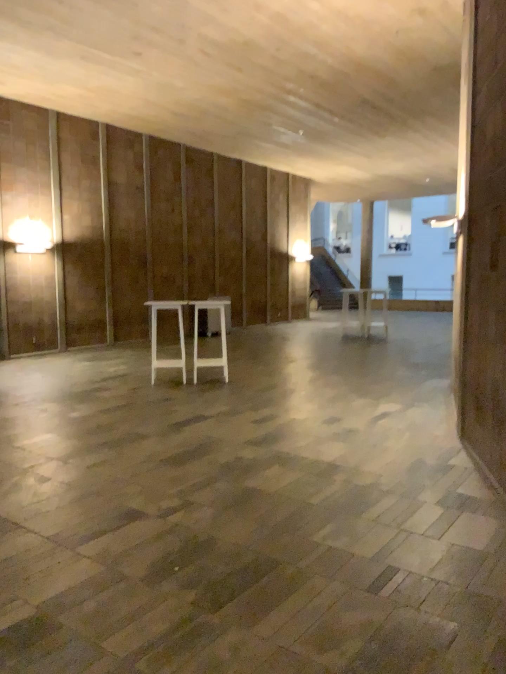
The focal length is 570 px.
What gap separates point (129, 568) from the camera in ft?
9.82

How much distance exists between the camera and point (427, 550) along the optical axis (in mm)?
3184

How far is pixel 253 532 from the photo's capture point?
341 cm

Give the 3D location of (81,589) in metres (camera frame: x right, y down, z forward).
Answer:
(-0.85, 1.26, 2.80)

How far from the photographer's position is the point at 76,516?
3639 millimetres

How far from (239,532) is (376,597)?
969 millimetres

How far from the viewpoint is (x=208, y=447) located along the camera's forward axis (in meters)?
4.98

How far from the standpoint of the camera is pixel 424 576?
291 cm

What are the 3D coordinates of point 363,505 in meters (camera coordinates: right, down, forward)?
(0.73, 1.14, 3.78)

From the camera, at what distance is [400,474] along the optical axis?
432 centimetres

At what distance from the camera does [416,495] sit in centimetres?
393

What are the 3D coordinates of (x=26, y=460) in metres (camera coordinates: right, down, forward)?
(-1.89, 1.05, 4.70)

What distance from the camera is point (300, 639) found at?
7.95ft

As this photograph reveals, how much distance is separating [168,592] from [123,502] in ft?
3.80
